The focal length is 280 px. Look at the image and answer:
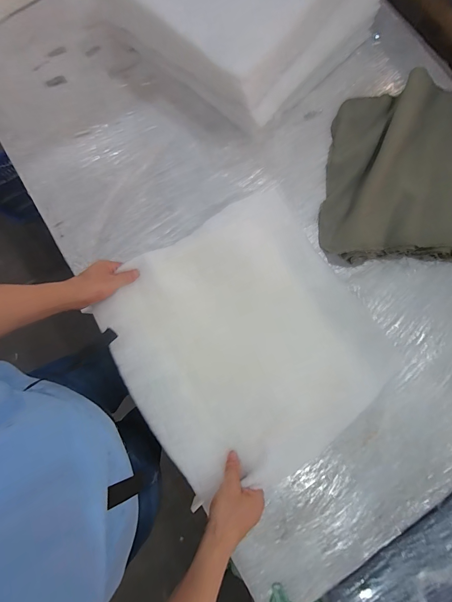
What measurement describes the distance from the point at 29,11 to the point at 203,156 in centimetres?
68.4

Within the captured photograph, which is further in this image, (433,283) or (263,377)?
(433,283)

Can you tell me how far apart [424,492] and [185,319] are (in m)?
0.62

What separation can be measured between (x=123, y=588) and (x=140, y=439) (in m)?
0.85

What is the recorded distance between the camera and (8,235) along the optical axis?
1.44 metres

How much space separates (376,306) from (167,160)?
645 millimetres

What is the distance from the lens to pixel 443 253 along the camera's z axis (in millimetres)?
666

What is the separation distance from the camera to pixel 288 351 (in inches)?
22.99

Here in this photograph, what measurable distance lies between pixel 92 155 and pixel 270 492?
3.026 feet

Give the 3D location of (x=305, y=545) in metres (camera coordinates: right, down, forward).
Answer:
(0.163, 0.496, 0.597)

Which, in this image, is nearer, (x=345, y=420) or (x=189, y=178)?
(x=345, y=420)

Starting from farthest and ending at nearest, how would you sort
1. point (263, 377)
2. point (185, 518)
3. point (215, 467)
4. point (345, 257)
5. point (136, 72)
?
point (185, 518) > point (136, 72) > point (345, 257) > point (263, 377) > point (215, 467)

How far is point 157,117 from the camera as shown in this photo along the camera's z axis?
76.3cm

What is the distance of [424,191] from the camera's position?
2.239 ft

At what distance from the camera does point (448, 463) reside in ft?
2.04

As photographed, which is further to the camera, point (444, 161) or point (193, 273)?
point (444, 161)

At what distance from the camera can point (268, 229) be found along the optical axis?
624 mm

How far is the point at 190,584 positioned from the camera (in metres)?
0.39

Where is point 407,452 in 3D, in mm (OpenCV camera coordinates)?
(397, 329, 628)

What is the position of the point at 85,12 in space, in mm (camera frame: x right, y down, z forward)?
(-396, -815, 774)

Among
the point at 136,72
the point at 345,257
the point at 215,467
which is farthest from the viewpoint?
the point at 136,72

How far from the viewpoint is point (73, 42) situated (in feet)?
2.62

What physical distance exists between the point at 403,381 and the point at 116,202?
2.652 feet
